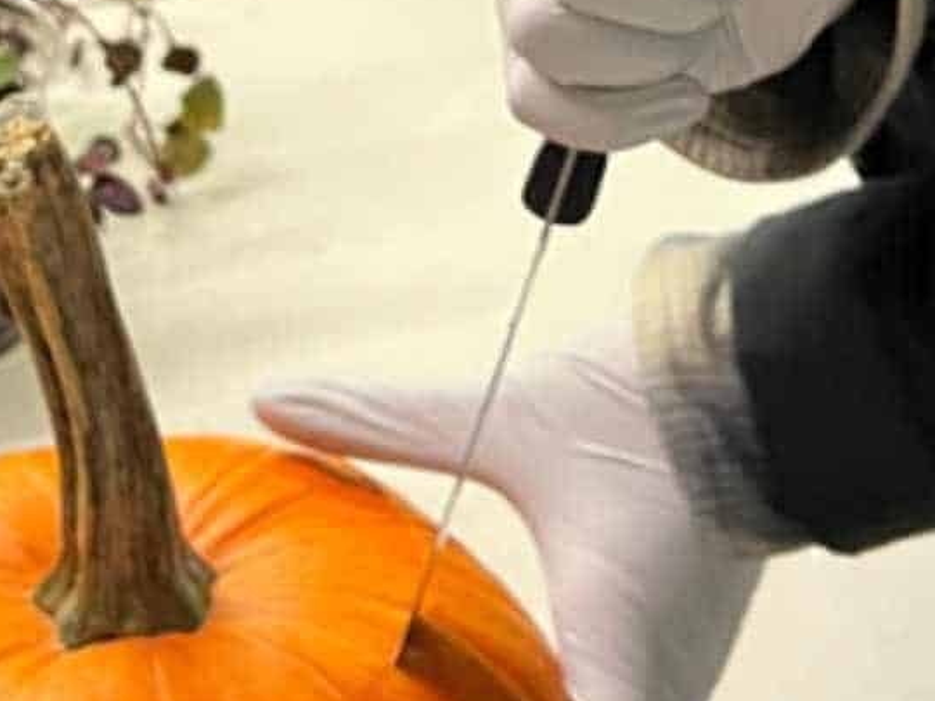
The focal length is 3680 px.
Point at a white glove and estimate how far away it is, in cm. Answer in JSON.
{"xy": [603, 622], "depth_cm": 87.8}
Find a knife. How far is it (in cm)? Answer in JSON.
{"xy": [577, 168], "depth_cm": 80.5}
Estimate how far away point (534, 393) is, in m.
0.92
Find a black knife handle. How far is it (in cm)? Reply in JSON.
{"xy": [577, 168], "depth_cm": 80.5}
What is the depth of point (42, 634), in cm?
80.2
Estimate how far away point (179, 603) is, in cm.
80.1
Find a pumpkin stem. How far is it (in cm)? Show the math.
Pixel: (83, 397)
Edge pixels: (9, 123), (151, 634)
Span in the image = √((151 - 9)² + (634 - 123)²) = 530 px
Real span ≈ 11.4 cm
Distance = focal length · real span / span in the image = 3680 · 11.4 / 530 = 79.2 cm
